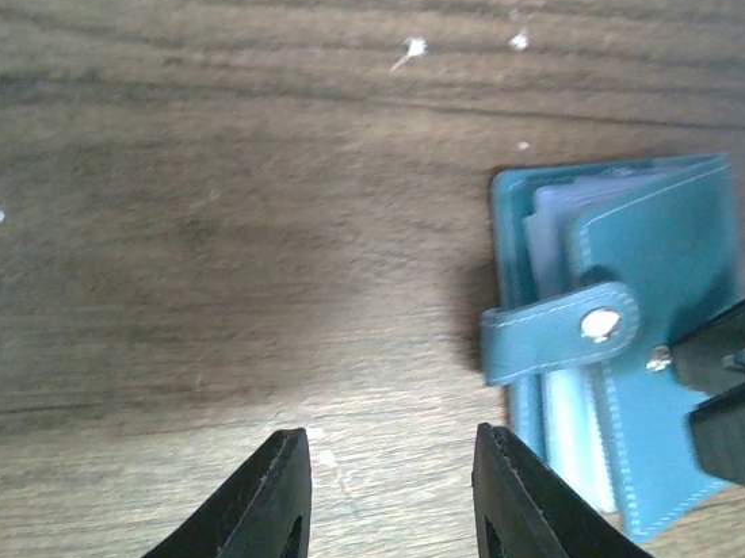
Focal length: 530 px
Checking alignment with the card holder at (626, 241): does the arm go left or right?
right
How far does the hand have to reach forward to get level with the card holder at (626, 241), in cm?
6.3
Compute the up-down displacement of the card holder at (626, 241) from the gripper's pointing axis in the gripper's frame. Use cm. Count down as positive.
-1.6
